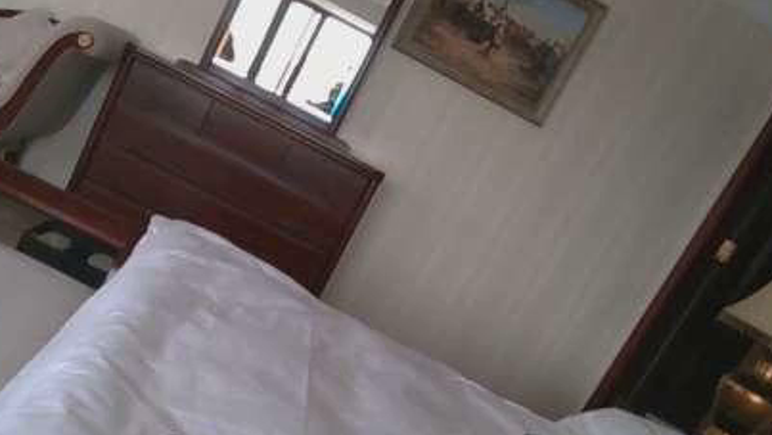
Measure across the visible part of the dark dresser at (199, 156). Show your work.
Physical size ≈ 113.9 cm
Opposite edges: (99, 115), (357, 222)
Apparent size = sqrt((357 - 99)^2 + (222 - 115)^2) = 279 px
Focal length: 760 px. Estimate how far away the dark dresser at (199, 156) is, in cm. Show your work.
Distance from the camera = focal length * physical size / apparent size = 760 * 113.9 / 279 = 310.3 cm
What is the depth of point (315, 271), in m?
3.221
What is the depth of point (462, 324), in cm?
378.9
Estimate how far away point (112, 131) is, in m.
3.053
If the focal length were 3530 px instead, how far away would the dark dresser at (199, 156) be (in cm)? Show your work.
Distance from the camera = focal length * physical size / apparent size = 3530 * 113.9 / 279 = 1441.1 cm
